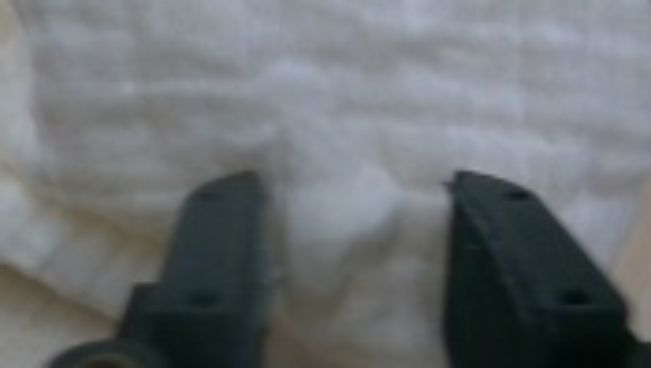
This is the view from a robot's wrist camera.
Question: what depth is the spot at 184,232 at
A: 2 inches
B: 3 inches
C: 1 inch
Answer: B

Question: Quick sanity check: the spot at 31,57 more than 9.9 inches out from the camera?
A: No
B: Yes
Answer: A

Question: What's the camera depth reading for the spot at 351,150?
A: 2 inches
B: 16 inches
C: 4 inches
D: 8 inches
Answer: C

Question: Which is further off, the spot at 146,321 or the spot at 552,72?
A: the spot at 552,72
B: the spot at 146,321
Answer: A

Question: What's the distance from my viewpoint to the spot at 373,154?
Answer: 4 inches

Question: How far into the scene is the spot at 351,94, counting from the camera?
A: 7 inches
B: 4 inches
C: 11 inches
D: 3 inches
Answer: B

